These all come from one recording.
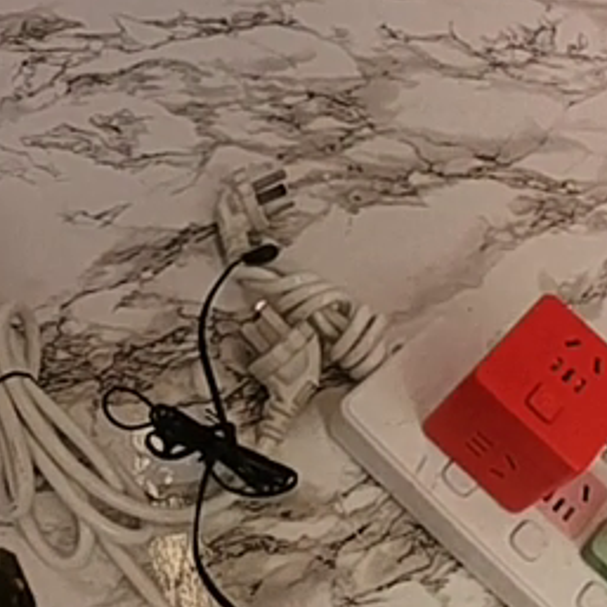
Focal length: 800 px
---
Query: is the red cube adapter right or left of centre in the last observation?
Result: right
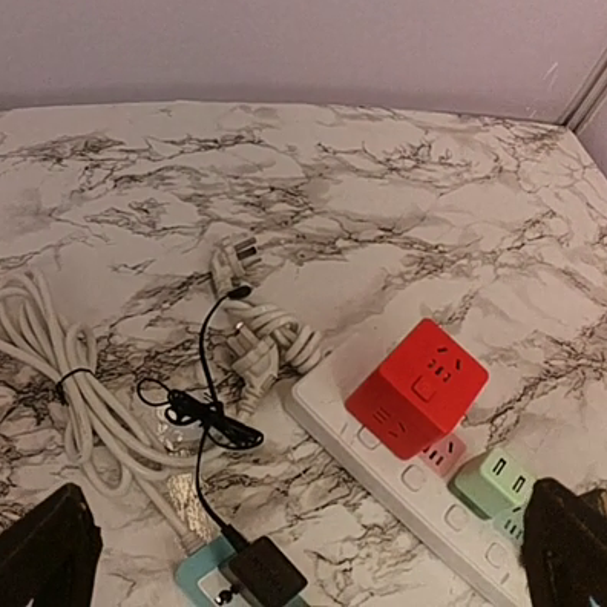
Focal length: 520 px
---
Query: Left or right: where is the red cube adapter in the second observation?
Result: right
